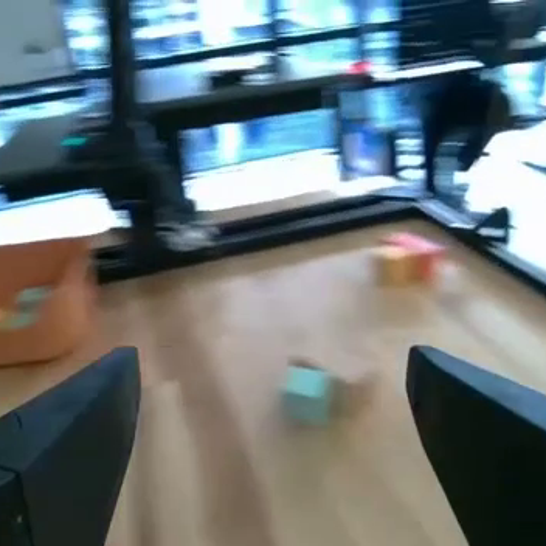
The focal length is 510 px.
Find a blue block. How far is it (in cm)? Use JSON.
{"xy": [306, 385], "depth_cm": 38.0}
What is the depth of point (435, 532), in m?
0.296
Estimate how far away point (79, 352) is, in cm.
50.9
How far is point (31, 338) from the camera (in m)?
0.481
